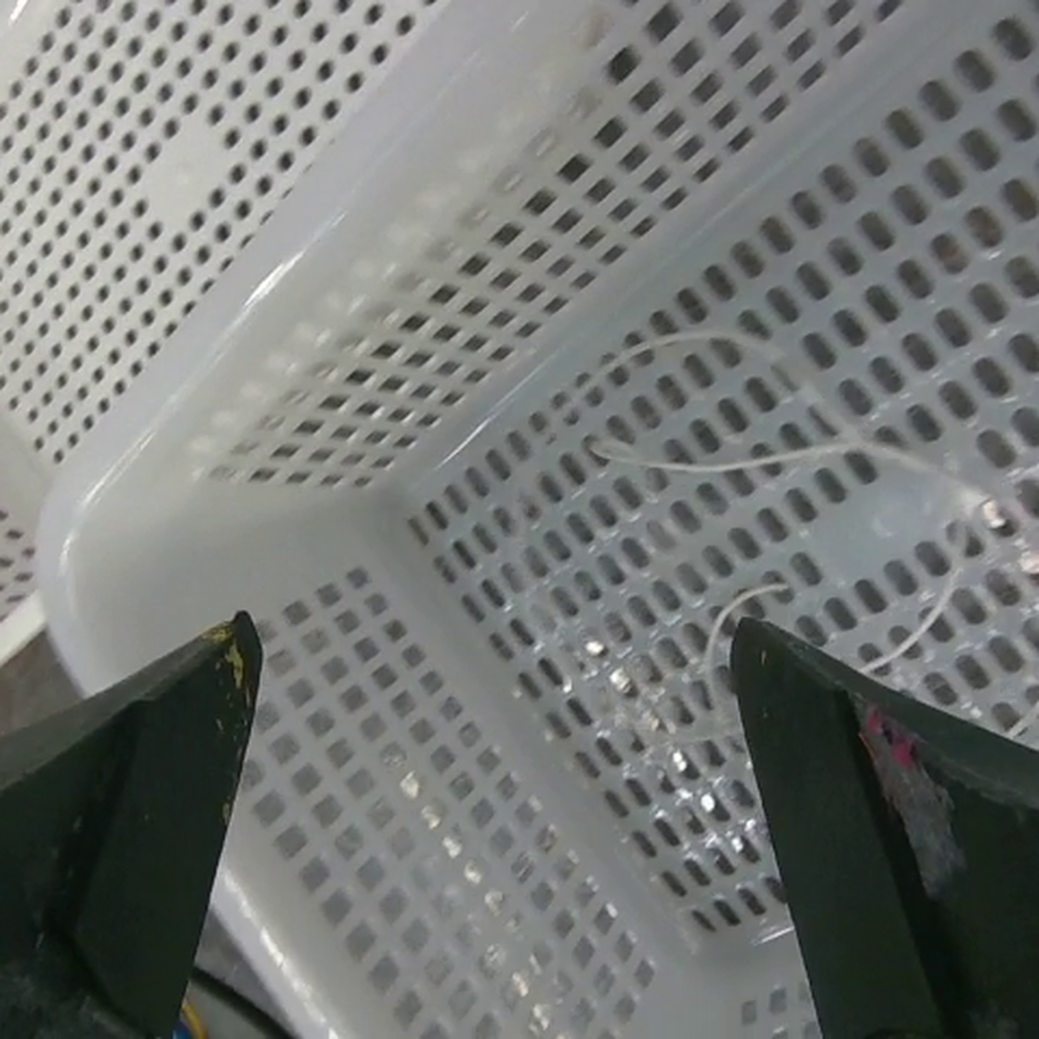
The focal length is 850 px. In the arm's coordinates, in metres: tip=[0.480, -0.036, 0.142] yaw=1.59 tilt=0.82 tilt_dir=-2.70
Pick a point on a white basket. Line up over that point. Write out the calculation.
White basket: at (936, 200)
Spot straight below the gripper: (655, 540)
Error right in the image ≈ 0.072 m
Error up in the image ≈ 0.092 m
Image right, in the arm's axes = (cos(yaw), sin(yaw)) = (cos(1.59), sin(1.59)) = (-0.019, 1.000)
Image up, in the arm's axes = (-sin(yaw), cos(yaw)) = (-1.000, -0.019)
Move = error right * image right + error up * image up = 0.072 * (-0.019, 1.000) + 0.092 * (-1.000, -0.019) = (-0.093, 0.070) m
Target = tip + move = (0.480, -0.036) + (-0.093, 0.070) = (0.387, 0.034) m
Distance to move = sqrt((-0.093)^2 + 0.070^2) = 0.116 m
Lined up to begin with (within 0.02 m)? 0.116 >= 0.02, so no
